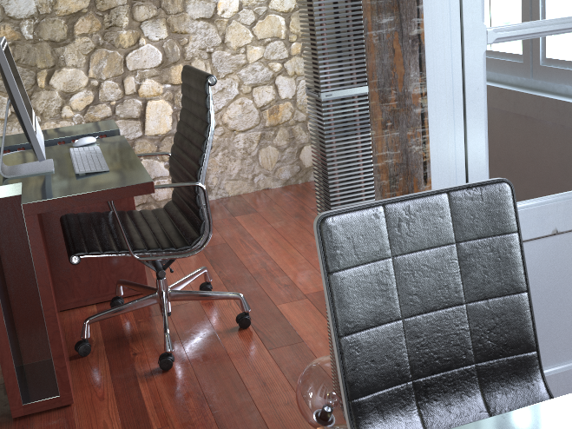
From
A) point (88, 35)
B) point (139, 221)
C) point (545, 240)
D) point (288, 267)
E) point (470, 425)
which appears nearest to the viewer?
point (470, 425)

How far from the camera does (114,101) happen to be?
448cm

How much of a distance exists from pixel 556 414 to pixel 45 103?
373cm

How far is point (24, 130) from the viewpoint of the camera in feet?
8.63

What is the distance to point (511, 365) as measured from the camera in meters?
1.58

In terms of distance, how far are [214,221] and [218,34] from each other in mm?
1132

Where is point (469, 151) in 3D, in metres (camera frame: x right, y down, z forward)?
(0.45, -0.15, 1.87)

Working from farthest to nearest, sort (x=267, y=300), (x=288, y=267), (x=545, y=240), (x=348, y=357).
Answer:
(x=288, y=267), (x=267, y=300), (x=545, y=240), (x=348, y=357)

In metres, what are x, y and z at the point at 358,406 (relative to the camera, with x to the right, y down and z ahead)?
(0.14, 0.36, 1.48)

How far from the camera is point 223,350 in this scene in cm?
293

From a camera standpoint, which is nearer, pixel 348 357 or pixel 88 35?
pixel 348 357

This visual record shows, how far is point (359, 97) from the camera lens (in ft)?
5.67

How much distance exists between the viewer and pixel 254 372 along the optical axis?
2.75 m

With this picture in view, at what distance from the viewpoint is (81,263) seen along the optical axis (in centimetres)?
338

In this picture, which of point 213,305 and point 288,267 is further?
point 288,267

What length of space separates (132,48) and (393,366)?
336 cm

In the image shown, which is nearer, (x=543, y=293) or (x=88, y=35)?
(x=543, y=293)

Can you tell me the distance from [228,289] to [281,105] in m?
1.69

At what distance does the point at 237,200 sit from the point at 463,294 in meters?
3.29

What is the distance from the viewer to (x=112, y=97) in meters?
4.47

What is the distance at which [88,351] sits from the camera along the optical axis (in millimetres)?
2987

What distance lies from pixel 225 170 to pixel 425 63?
10.2 feet

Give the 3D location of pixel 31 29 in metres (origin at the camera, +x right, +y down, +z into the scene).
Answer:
(-1.42, -1.04, 4.24)
